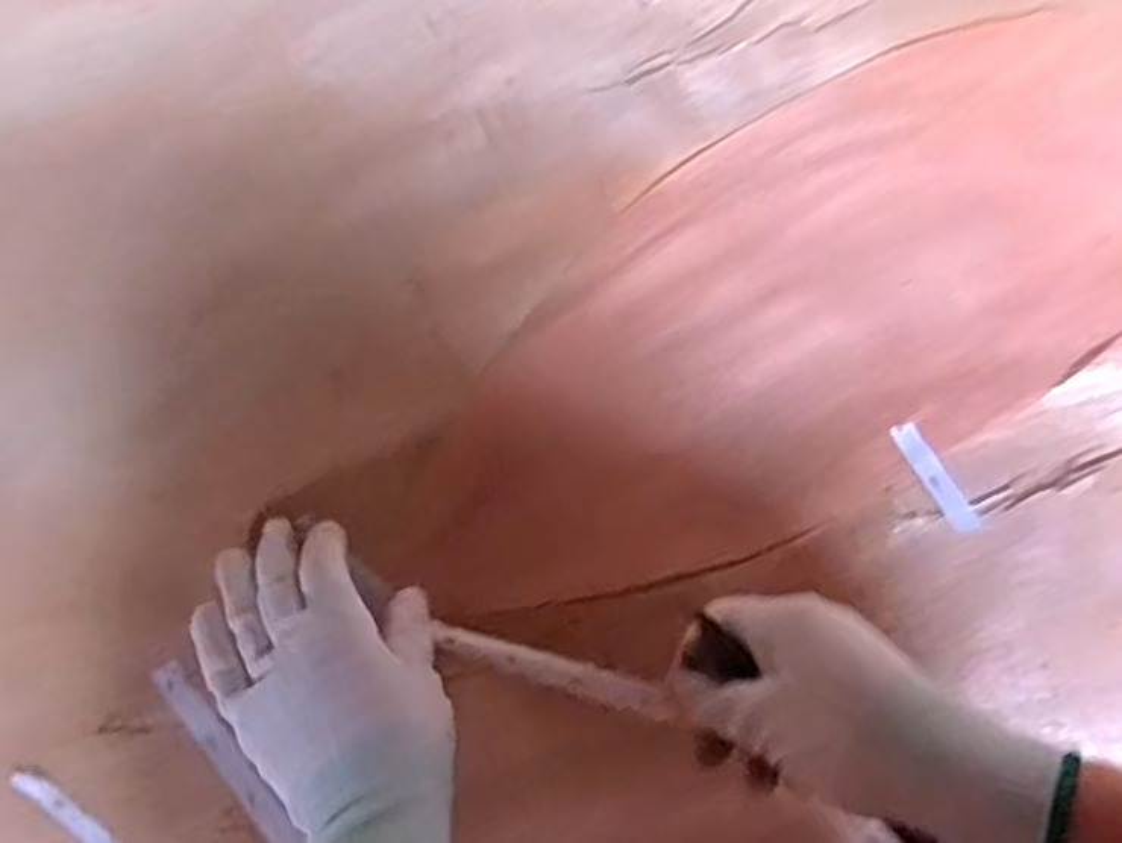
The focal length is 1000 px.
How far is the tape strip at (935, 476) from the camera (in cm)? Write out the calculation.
Opposite edges: (897, 424), (970, 531)
Actual span ≈ 6.5 cm
Span in the image = sqrt((970 - 897)^2 + (531 - 424)^2) = 130 px
Distance = focal length * actual span / span in the image = 1000 * 6.5 / 130 = 50.0 cm
